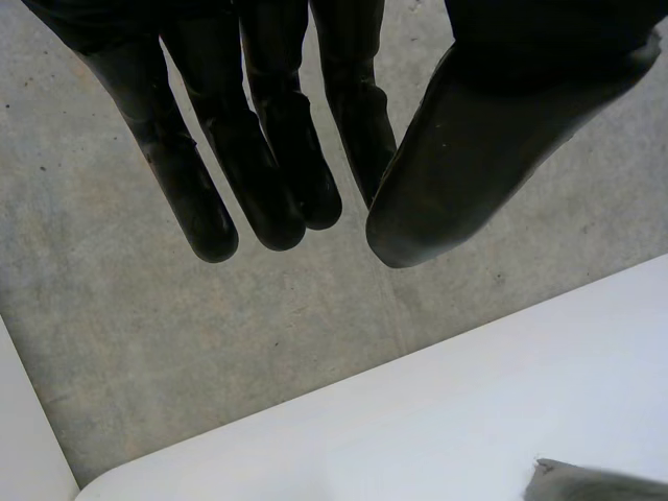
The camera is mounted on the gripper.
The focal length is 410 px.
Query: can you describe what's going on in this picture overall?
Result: a black robot hand reaches in from the top of the view, over a speckled grey concrete-looking surface. a smooth white surface runs along the bottom, with part of a grey item poking in at the lower right corner. there's also a strip of white at the lower left edge.
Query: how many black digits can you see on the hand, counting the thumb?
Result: five, thumb included
Query: Could you estimate how far the point at [208, 346] is from the camera? Use centimeters.
Result: Depth: 66.2 cm.
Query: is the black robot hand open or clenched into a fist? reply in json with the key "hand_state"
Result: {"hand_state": "open"}
Query: What's the distance between the point at [208, 346] and the table at [438, 416]? Use centimeters.
Result: Looks like 37.0 cm.
Query: How far away from the viewer does point [88, 435] sit? Use centimeters.
Result: Its depth is about 63.9 cm.
